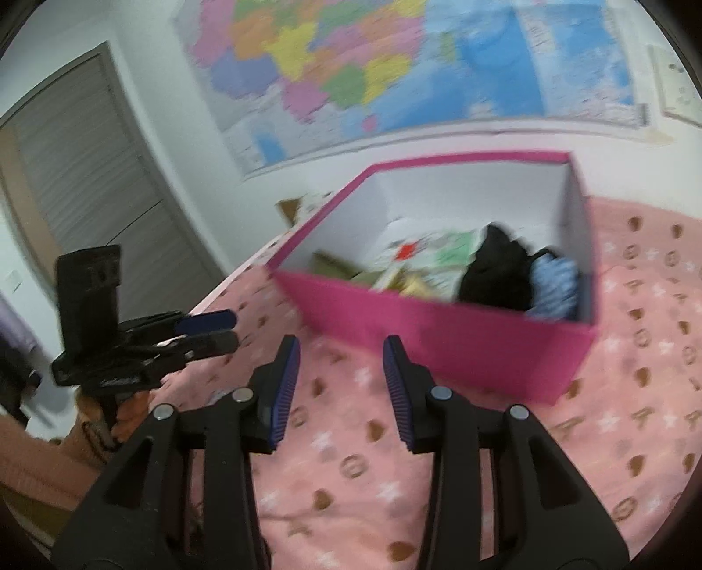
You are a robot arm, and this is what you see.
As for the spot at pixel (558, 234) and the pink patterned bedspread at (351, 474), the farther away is the spot at pixel (558, 234).
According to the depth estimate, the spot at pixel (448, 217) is 37 cm from the camera.
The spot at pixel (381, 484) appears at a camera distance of 16 cm.
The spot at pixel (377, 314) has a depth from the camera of 20 cm.
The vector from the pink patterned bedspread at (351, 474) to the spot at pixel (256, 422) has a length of 16 cm.
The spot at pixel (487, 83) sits 23 cm from the camera.
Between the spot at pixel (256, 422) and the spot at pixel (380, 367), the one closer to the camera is the spot at pixel (256, 422).
